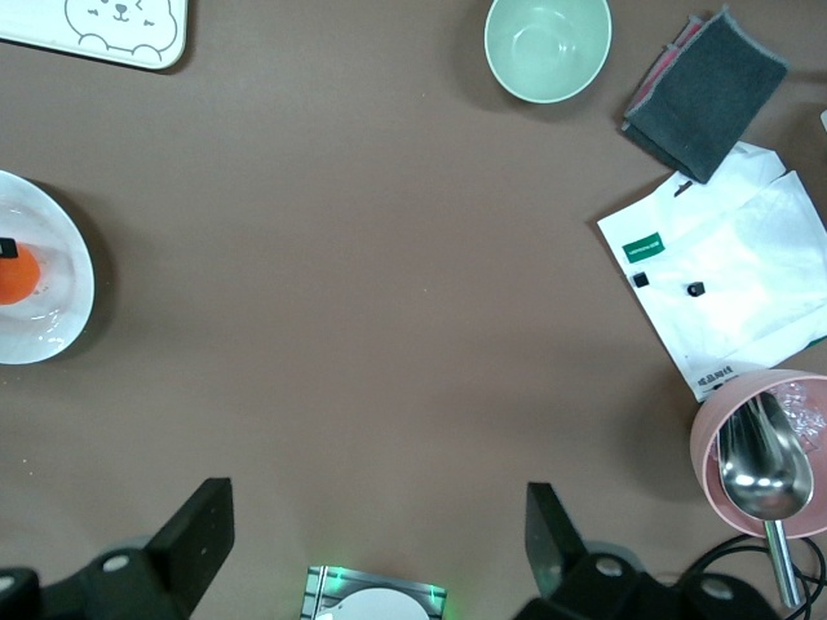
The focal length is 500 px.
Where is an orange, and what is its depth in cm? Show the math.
Location: (14, 279)
Edge pixels: (20, 244), (20, 301)
Size in pixels = 301 − 244 = 57 px
Real size ≈ 6.4 cm
Depth = focal length × real size / size in pixels = 500 × 6.4 / 57 = 56.1 cm
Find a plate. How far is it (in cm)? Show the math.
Location: (51, 299)
Edge pixels: (47, 194), (47, 359)
Size in pixels = 359 − 194 = 165 px
Real size ≈ 19.1 cm
Depth = focal length × real size / size in pixels = 500 × 19.1 / 165 = 57.9 cm
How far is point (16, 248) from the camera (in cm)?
54.4
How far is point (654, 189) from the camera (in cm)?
55.4
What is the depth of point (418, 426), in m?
0.63
